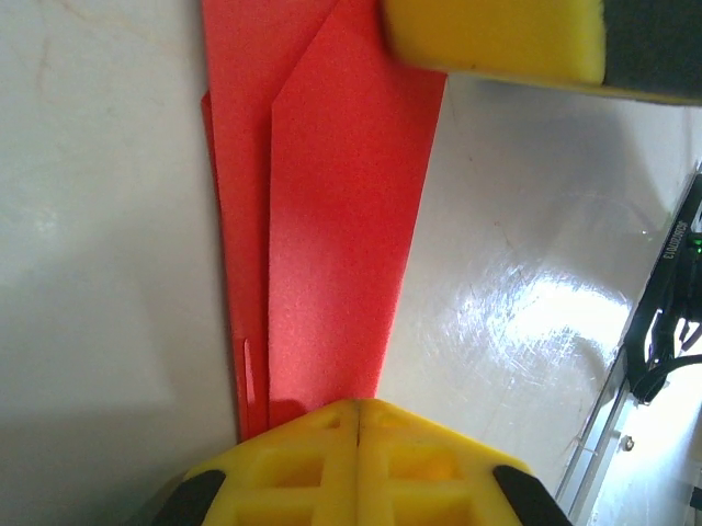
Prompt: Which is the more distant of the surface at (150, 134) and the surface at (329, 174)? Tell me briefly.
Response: The surface at (329, 174), I'd say.

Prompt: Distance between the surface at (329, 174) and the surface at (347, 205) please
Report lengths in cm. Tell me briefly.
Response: It comes to 0.7 cm.

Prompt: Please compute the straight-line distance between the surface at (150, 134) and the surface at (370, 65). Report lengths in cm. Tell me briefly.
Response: I get 4.5 cm.

